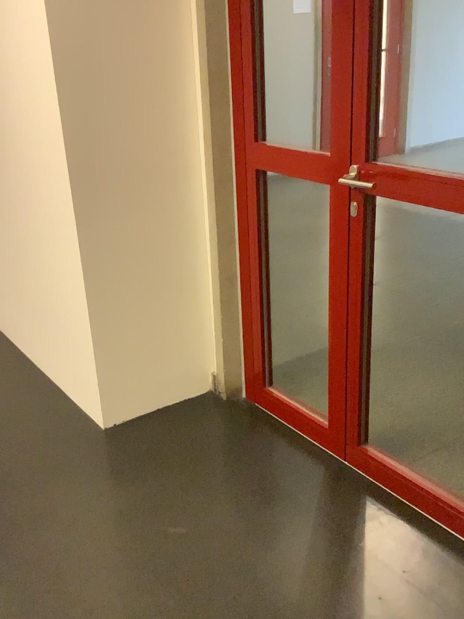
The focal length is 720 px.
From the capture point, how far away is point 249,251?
277 cm

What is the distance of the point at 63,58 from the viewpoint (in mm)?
2436

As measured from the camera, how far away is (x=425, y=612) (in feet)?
6.31

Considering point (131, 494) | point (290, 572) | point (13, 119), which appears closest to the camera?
point (290, 572)

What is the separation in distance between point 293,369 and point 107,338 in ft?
3.17

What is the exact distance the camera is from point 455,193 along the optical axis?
1.91m

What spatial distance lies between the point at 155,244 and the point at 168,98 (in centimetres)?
54

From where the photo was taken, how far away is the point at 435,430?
278 cm

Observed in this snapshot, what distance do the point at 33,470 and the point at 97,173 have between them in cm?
111

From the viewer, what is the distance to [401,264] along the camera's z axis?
14.9 feet

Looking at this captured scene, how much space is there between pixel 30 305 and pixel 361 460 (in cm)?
165

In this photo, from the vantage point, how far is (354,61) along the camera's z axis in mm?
2059

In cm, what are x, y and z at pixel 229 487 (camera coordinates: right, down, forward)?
(-1, 62, 250)

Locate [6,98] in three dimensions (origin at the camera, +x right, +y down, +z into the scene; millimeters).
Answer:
(-894, -834, 2876)

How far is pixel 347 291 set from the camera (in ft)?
7.62

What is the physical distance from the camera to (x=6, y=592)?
6.79 ft

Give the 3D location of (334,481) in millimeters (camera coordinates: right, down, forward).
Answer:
(359, 601, 2507)

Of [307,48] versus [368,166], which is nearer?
[368,166]

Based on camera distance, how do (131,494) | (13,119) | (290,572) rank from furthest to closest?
(13,119), (131,494), (290,572)

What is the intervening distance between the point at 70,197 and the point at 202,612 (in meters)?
1.47

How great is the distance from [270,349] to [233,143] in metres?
1.14

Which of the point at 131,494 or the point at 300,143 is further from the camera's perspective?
the point at 300,143
